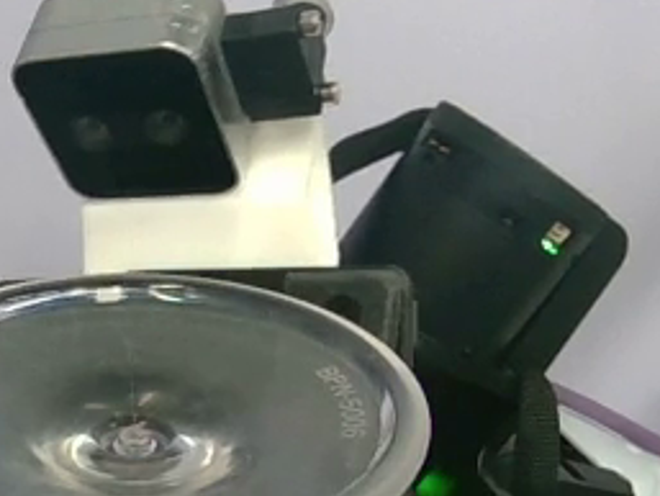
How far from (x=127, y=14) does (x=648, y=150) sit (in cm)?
58.2

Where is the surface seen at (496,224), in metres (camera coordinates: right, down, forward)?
(0.043, -0.005, 0.280)

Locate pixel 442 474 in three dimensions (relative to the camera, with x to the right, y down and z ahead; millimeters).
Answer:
(35, 71, 317)

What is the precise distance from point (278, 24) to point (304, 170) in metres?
0.033

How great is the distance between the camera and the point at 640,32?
70.5cm

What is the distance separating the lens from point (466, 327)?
28.4 cm

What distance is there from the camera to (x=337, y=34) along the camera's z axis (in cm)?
67.0

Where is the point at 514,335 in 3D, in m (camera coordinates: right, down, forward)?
(0.052, 0.025, 0.295)

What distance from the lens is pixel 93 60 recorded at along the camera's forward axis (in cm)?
20.3

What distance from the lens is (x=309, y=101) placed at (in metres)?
0.223

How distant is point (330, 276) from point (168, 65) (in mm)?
52

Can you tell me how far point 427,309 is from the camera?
28.2cm

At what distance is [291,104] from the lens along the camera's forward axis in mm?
222

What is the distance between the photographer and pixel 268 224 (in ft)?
0.763

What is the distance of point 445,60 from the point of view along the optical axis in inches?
27.05
